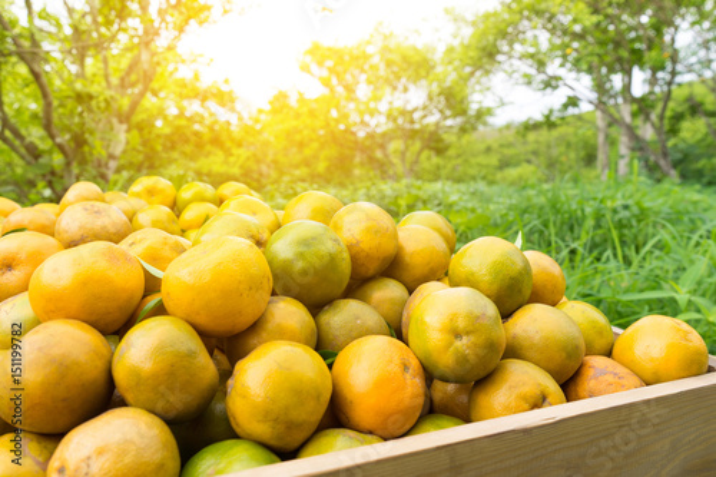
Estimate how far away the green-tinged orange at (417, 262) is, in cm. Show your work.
Endpoints: (428, 228), (409, 291)
Real size ≈ 6.3 cm
Size in the image = √((428 − 409)² + (291 − 228)²) = 66 px
Focal length ≈ 440 px
Distance = focal length × real size ÷ size in the image = 440 × 6.3 ÷ 66 = 42.0 cm
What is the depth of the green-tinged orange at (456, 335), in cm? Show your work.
Endpoints: (407, 335), (505, 335)
Real size ≈ 6.5 cm
Size in the image = 505 − 407 = 98 px
Distance = focal length × real size ÷ size in the image = 440 × 6.5 ÷ 98 = 29.2 cm
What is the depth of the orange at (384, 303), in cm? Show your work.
Endpoints: (347, 294), (400, 334)
Real size ≈ 5.8 cm
Size in the image = √((400 − 347)² + (334 − 294)²) = 66 px
Distance = focal length × real size ÷ size in the image = 440 × 5.8 ÷ 66 = 38.7 cm
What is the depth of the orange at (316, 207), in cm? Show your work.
Endpoints: (285, 206), (343, 206)
Real size ≈ 5.9 cm
Size in the image = 343 − 285 = 58 px
Distance = focal length × real size ÷ size in the image = 440 × 5.9 ÷ 58 = 44.8 cm
